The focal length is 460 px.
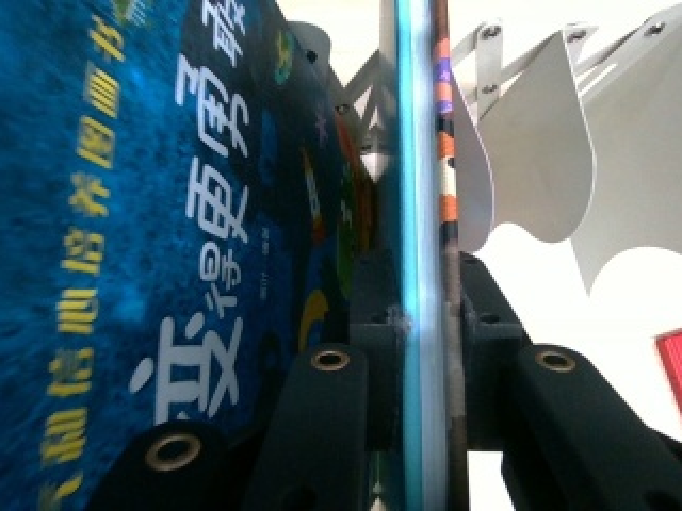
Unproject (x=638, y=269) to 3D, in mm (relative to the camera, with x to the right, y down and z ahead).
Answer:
(249, 12, 368)

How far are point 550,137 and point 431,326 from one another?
20.7 cm

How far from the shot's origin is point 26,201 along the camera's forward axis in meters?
0.080

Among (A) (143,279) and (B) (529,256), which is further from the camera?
(B) (529,256)

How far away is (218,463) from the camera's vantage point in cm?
5.8

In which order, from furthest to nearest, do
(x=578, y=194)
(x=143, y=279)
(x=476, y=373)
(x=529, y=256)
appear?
1. (x=529, y=256)
2. (x=578, y=194)
3. (x=143, y=279)
4. (x=476, y=373)

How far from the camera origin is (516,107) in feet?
0.877

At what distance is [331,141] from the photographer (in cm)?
22.0

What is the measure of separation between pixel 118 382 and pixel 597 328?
361mm

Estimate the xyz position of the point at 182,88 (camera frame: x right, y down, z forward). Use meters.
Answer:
(-0.040, -0.042, 0.119)

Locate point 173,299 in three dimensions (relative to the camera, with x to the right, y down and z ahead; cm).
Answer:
(-3.9, 1.0, 11.1)

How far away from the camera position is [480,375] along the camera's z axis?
0.077 metres

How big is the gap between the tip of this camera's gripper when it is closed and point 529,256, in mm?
279

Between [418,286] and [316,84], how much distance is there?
0.155m

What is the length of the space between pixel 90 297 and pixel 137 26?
2.41 inches

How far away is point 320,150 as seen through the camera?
0.682 ft

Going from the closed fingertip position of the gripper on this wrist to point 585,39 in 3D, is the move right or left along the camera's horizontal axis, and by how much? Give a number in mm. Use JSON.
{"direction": "right", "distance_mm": 106}

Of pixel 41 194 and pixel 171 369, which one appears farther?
pixel 171 369

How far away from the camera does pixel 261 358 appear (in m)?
0.145

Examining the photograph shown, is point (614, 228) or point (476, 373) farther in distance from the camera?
point (614, 228)

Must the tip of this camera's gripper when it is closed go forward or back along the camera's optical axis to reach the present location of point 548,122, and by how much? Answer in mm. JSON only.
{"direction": "forward", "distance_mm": 129}

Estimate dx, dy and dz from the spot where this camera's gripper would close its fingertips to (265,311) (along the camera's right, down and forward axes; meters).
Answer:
(-0.042, 0.012, 0.039)

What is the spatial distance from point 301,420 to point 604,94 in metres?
0.311

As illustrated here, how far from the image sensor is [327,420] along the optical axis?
6.1cm

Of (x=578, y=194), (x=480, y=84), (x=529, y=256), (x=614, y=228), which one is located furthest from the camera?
(x=529, y=256)

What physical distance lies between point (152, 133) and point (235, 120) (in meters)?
0.038

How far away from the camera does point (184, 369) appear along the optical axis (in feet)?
0.368
